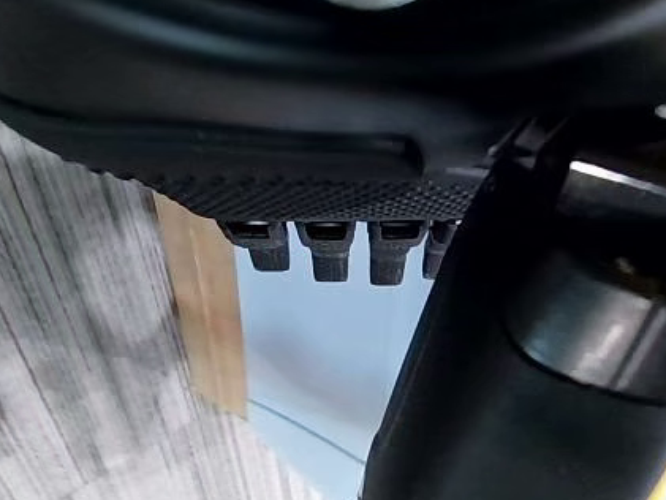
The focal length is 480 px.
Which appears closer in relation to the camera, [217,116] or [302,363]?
[217,116]

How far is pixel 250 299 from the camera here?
1.870 feet

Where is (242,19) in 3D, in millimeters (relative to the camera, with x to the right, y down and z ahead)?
(-9, -22, 52)

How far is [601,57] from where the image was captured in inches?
1.84

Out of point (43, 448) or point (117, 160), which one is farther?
point (43, 448)

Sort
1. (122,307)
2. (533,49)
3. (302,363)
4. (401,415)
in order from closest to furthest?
(533,49), (401,415), (302,363), (122,307)

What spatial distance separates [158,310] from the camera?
0.733 m

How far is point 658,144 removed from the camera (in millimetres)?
49

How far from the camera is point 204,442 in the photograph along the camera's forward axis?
856 mm

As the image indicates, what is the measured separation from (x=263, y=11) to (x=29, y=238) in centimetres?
64.5

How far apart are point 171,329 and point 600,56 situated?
2.546ft

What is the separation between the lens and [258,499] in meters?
0.998

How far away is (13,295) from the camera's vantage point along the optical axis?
0.595 meters

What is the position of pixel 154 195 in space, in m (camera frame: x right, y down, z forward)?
(-0.239, -0.070, 0.679)

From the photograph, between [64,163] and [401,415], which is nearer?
[401,415]

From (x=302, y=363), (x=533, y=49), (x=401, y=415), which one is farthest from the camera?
(x=302, y=363)

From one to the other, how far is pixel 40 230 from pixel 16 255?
0.128ft

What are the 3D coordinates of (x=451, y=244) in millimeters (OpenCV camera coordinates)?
(17, -1, 66)

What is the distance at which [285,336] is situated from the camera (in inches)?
20.67

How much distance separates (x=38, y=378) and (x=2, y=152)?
11.07 inches

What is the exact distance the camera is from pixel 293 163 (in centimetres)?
6.7

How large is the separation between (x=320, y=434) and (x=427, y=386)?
0.482m

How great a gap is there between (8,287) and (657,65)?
684 mm
